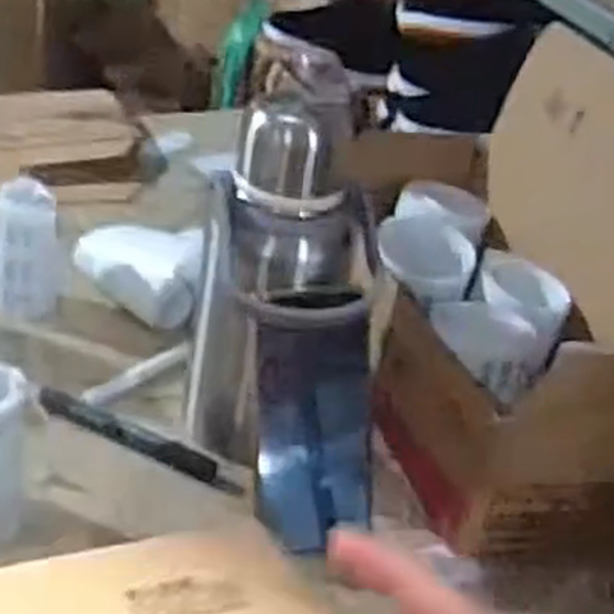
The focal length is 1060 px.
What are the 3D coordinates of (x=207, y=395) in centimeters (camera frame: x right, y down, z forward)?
(-6.7, 5.9, 71.5)

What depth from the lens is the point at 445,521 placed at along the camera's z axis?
695 millimetres

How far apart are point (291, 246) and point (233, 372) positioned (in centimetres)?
9.5

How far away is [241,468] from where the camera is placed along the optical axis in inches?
27.23

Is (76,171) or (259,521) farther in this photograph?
(76,171)

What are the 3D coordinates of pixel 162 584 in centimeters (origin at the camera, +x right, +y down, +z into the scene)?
(-4.7, 8.9, 34.9)

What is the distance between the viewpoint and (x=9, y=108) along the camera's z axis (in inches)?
45.77

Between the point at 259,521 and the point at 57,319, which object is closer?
the point at 259,521

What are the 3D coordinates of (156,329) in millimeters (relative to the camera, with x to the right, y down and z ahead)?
(-120, 18, 842)

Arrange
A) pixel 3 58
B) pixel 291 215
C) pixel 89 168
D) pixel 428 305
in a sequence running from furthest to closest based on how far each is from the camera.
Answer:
pixel 3 58, pixel 89 168, pixel 428 305, pixel 291 215

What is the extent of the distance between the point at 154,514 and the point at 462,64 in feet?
2.079

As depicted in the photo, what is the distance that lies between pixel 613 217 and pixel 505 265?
1.154 ft

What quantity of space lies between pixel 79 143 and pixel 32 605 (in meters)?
0.806

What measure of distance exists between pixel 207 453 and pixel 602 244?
1.930 feet

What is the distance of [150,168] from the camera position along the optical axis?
113.3cm

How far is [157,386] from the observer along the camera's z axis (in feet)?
2.487

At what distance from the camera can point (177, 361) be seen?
76.8cm

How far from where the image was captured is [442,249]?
0.820 metres

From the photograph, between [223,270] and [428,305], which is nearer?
[223,270]

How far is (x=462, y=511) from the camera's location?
26.80 inches

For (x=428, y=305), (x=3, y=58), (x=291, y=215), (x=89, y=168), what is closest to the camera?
(x=291, y=215)

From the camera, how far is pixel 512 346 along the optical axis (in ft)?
2.331

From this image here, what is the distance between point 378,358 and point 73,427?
0.724 ft
